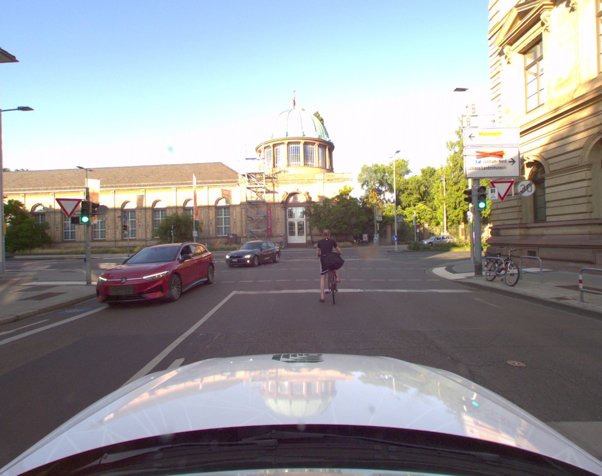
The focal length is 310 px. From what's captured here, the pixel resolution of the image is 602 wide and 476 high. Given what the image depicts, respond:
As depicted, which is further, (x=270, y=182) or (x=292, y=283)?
(x=270, y=182)

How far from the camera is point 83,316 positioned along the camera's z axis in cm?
683

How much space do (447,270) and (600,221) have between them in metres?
5.18

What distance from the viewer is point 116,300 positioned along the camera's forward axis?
24.6ft

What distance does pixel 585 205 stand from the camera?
10559mm

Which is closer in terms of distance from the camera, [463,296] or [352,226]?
[463,296]

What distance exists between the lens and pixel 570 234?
11.2m

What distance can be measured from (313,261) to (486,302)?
44.0 feet

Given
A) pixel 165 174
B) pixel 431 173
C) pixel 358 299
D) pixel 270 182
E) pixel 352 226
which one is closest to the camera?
pixel 358 299

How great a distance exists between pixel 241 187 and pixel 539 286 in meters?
40.3

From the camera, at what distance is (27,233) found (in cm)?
4204

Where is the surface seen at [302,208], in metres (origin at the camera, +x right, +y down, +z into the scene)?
(0.12, -4.29, 45.28)

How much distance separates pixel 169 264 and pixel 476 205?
46415 mm

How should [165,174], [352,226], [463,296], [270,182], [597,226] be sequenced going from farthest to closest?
1. [165,174]
2. [270,182]
3. [352,226]
4. [597,226]
5. [463,296]

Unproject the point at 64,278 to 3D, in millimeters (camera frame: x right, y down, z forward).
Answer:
(-10666, 1778, 13642)

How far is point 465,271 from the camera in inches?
515

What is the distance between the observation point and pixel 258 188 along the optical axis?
43.3 m

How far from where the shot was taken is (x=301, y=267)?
1636 cm

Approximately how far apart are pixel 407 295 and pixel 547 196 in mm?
8252

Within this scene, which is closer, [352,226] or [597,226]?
[597,226]

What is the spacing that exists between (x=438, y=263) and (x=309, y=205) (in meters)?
28.0

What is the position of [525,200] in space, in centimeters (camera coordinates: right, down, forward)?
(965, -161, 1359)

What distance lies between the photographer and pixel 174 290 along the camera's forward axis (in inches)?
313
